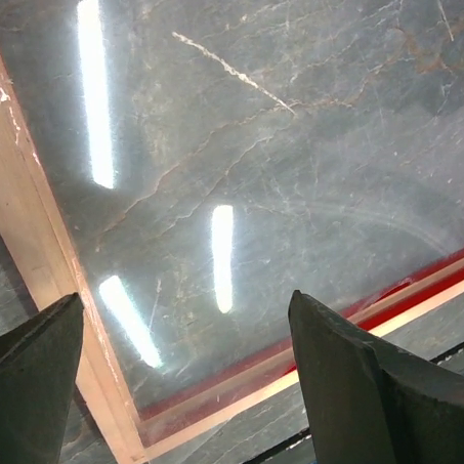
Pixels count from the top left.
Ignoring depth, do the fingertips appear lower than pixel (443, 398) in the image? no
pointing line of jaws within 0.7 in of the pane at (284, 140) no
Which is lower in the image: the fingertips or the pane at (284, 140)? the fingertips
